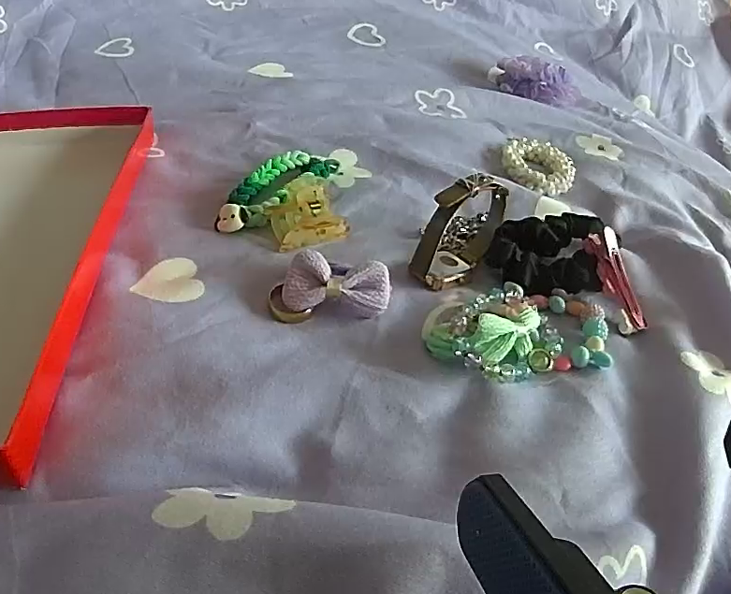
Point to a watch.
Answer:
(455, 243)

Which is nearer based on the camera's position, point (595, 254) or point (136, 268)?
point (136, 268)

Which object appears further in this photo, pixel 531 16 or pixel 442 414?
pixel 531 16

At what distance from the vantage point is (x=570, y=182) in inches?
15.47

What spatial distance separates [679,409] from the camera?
0.757ft

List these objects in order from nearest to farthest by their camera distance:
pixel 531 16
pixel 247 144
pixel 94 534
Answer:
pixel 94 534, pixel 247 144, pixel 531 16

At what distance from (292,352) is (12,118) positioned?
11.73 inches

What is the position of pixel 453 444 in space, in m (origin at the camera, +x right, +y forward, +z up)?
(0.035, 0.212, -0.055)

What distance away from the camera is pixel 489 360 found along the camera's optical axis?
0.239 metres

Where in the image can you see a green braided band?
(276, 178)

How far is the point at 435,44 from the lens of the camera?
563mm

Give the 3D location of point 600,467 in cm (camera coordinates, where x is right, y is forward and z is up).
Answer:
(9.5, 20.8, -6.4)

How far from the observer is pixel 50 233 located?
0.292m

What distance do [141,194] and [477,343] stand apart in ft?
0.722

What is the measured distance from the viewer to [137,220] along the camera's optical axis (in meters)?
0.310

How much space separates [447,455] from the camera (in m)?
0.209

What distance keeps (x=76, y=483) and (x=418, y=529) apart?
0.401ft

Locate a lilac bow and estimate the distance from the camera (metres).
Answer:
(337, 286), 0.265 metres

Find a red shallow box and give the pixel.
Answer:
(92, 221)

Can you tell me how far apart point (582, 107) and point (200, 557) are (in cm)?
54.3

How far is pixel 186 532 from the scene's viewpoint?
0.149 m
